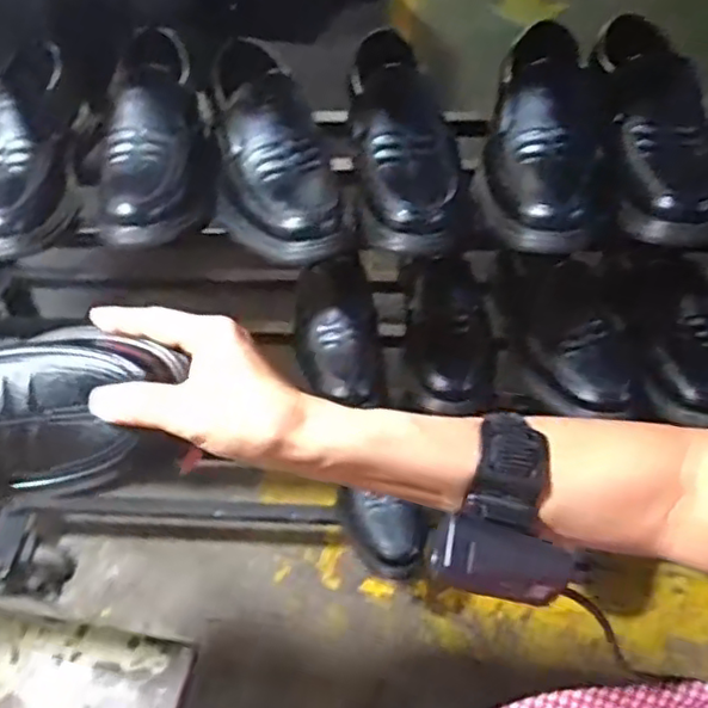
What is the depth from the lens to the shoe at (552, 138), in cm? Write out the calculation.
Edges: (544, 21), (543, 255)
Physical size parallel to the image plane ≈ 20.5 cm
Apparent size = √((544 − 543)² + (255 − 21)²) = 234 px
Focal length ≈ 720 px
Distance = focal length × physical size / apparent size = 720 × 20.5 / 234 = 63.1 cm
